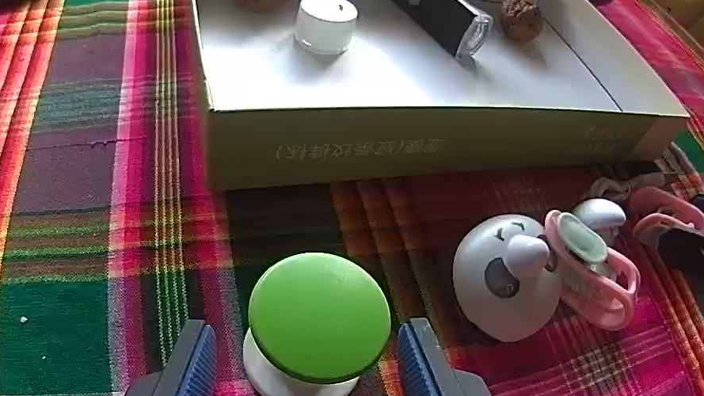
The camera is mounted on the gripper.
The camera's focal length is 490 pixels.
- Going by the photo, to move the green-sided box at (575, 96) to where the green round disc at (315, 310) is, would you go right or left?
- left
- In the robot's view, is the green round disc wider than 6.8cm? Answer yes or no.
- no
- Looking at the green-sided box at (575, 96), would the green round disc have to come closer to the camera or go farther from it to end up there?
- farther
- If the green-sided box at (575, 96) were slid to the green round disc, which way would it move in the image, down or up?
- down
